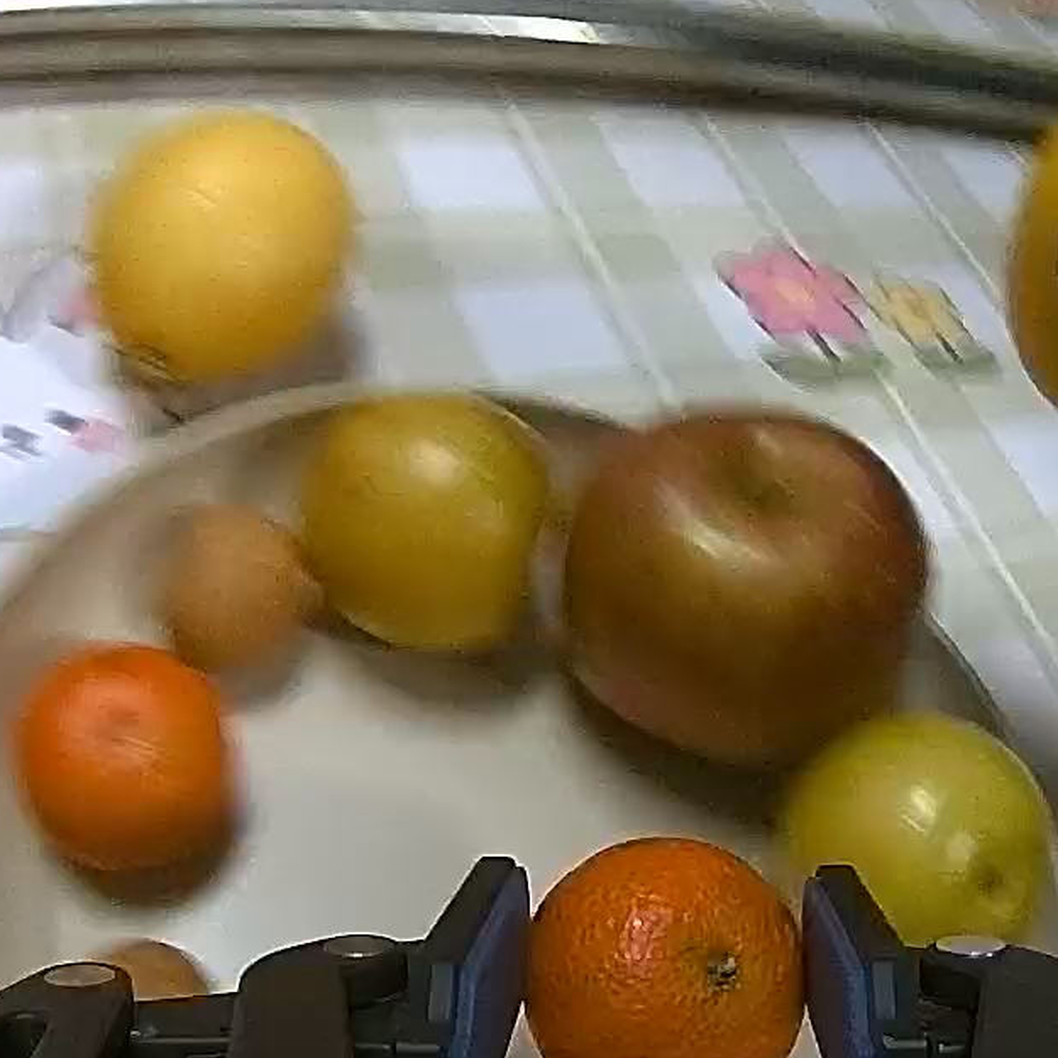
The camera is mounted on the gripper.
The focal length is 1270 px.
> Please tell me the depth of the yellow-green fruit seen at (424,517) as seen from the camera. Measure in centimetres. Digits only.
20.4
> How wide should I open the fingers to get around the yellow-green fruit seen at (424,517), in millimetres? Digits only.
43
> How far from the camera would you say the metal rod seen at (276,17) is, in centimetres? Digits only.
31.4
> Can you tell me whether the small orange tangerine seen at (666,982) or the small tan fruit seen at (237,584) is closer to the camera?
small orange tangerine
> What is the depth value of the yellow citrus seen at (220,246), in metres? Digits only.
0.225
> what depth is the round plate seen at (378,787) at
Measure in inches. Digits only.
8.4
